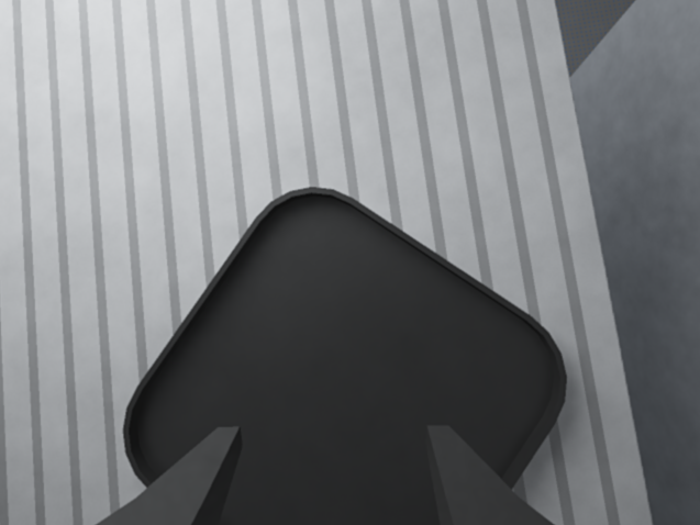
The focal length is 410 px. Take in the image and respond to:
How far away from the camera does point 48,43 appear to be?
38.8cm

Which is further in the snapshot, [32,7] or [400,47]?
[32,7]

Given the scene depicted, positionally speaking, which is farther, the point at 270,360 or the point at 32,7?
the point at 32,7

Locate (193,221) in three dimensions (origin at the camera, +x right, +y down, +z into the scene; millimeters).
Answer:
(-136, -36, 362)

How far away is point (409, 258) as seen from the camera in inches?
13.45

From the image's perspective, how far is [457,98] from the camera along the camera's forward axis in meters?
0.35

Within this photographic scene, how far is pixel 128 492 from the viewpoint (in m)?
0.34

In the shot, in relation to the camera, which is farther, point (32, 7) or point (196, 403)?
point (32, 7)

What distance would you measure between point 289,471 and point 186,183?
258mm

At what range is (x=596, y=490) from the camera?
1.043 feet

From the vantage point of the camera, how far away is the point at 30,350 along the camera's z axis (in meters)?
0.36

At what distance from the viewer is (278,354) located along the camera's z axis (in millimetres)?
342

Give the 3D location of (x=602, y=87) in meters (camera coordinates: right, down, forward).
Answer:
(0.476, -0.331, 0.782)

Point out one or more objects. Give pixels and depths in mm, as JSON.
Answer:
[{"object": "tray", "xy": [344, 371], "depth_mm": 337}]

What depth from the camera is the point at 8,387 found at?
0.36 metres

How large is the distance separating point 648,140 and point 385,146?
567 mm

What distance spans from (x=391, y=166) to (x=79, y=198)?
0.918 ft

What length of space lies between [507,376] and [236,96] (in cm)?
33.0
